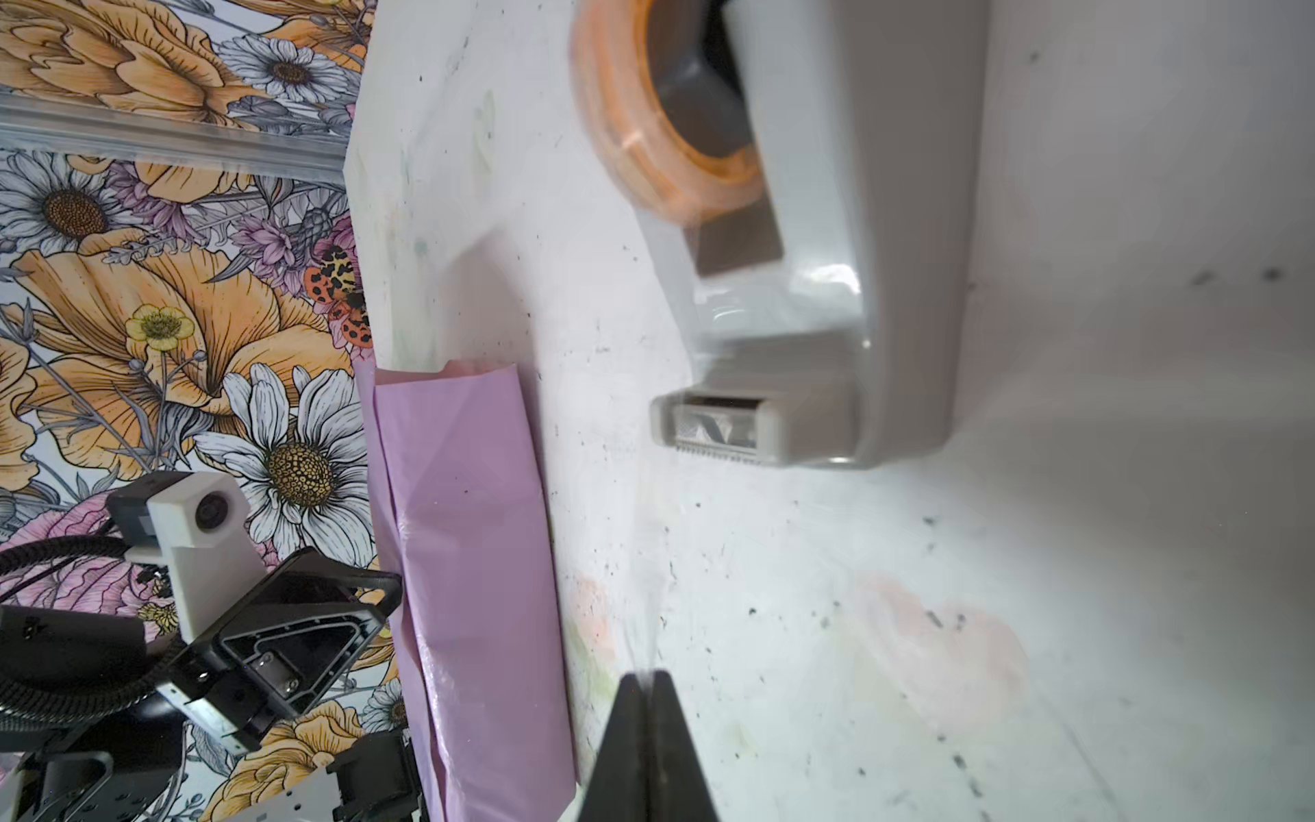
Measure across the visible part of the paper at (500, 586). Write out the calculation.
True size ≈ 8.0 cm
Opposite edges: (404, 599), (555, 579)
Apparent size = √((555 - 404)² + (599 - 579)²) = 152 px
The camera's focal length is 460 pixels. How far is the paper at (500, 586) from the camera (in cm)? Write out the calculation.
Distance from the camera = focal length × true size / apparent size = 460 × 8.0 / 152 = 24.2 cm
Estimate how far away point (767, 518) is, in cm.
13.8
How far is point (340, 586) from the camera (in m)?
0.28
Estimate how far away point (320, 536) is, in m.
0.77
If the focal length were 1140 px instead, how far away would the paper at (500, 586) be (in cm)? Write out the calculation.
Distance from the camera = focal length × true size / apparent size = 1140 × 8.0 / 152 = 60.0 cm
